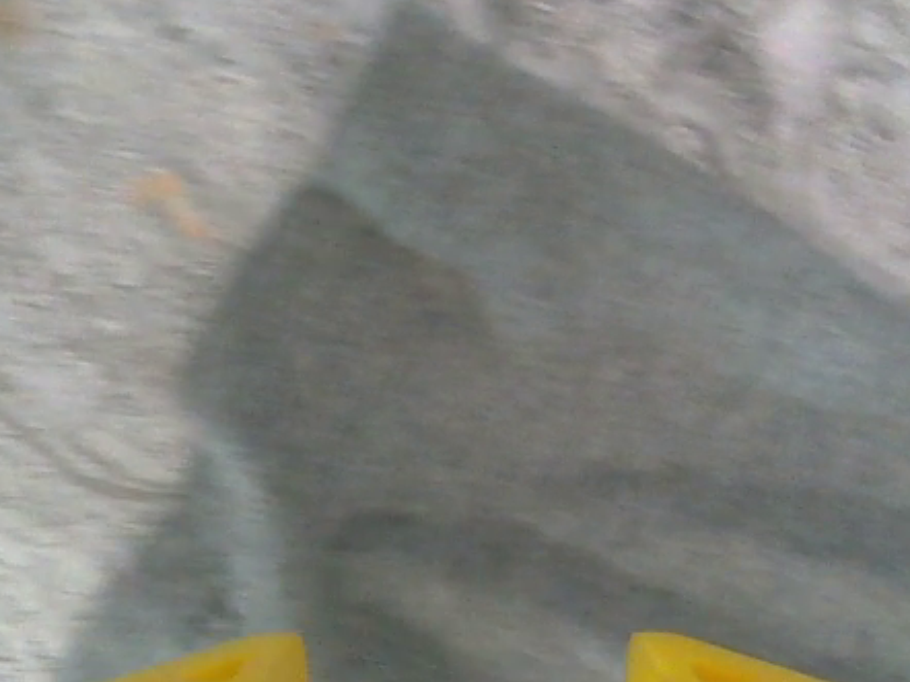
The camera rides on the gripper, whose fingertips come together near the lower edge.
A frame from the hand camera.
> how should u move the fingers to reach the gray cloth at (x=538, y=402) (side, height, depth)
right 1.3 centimetres; up 0.2 centimetres; forward 6.5 centimetres
